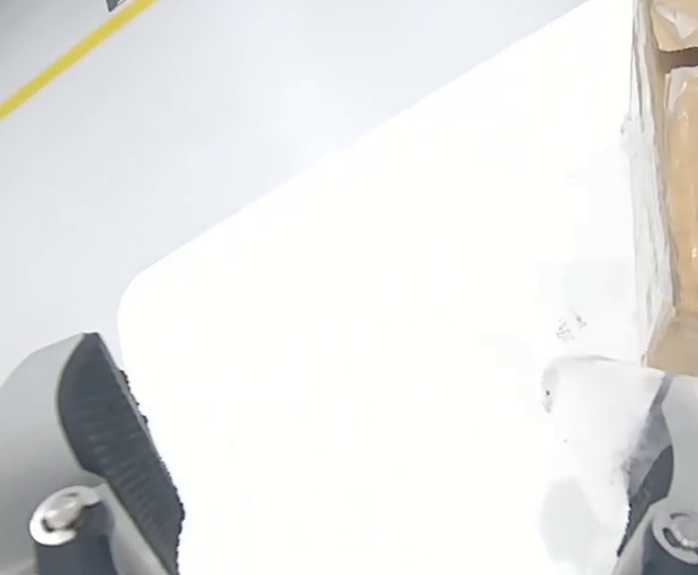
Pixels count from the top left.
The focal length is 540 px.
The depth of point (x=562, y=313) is 412 millimeters.
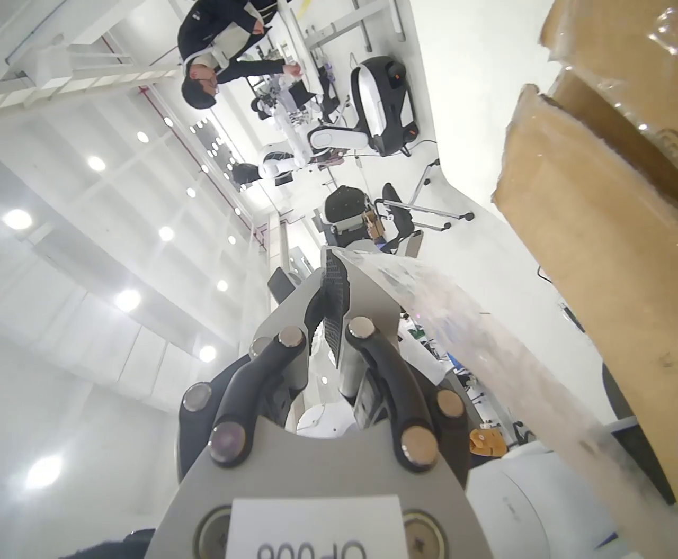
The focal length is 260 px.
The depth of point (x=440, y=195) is 2110 millimeters.
